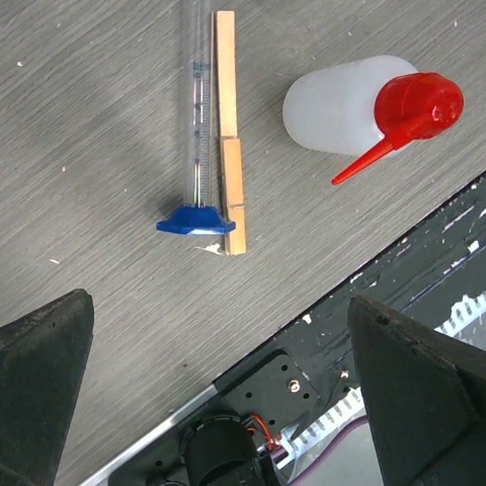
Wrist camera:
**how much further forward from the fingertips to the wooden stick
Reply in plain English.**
That'd be 7.0 inches.

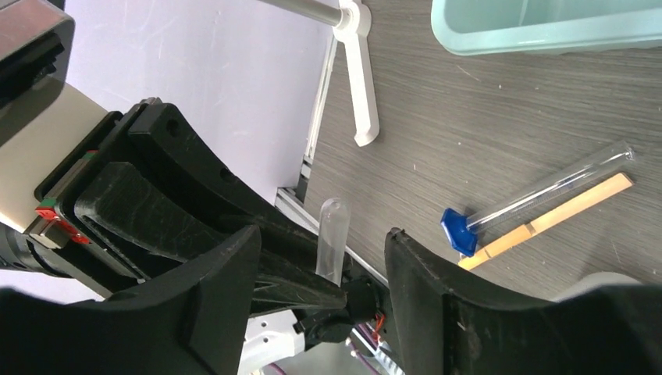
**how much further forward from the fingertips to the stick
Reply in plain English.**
That'd be 3.9 inches.

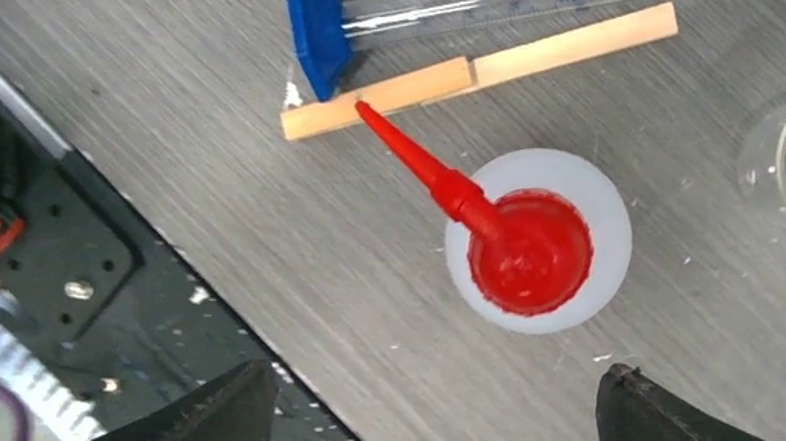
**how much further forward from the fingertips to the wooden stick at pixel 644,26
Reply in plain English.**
That'd be 7.0 inches.

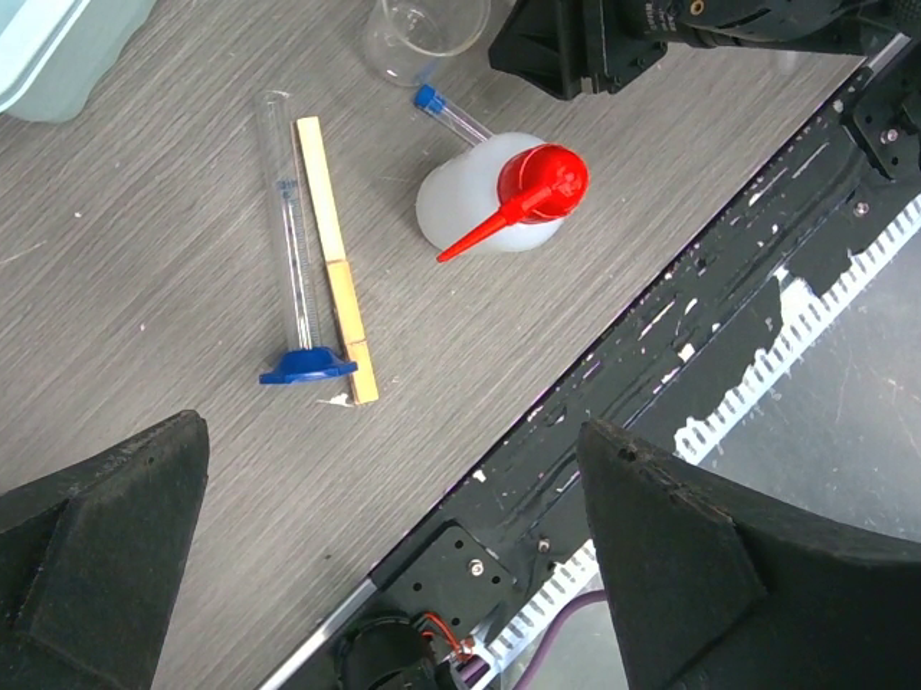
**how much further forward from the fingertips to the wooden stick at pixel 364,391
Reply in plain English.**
That'd be 5.8 inches.

